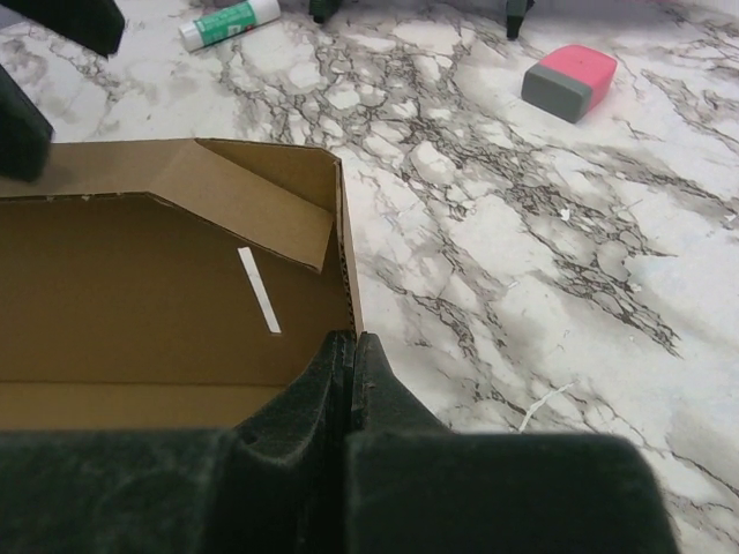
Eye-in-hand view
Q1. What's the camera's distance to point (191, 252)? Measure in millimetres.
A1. Looks like 154 millimetres.

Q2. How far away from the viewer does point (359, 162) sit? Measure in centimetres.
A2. 31.2 centimetres or so.

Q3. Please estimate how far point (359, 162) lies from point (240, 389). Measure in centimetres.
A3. Around 16.1 centimetres, point to point.

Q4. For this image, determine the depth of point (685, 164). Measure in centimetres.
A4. 28.9 centimetres from the camera.

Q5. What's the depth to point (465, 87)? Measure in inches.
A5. Roughly 13.7 inches from the viewpoint.

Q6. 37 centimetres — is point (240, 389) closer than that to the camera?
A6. yes

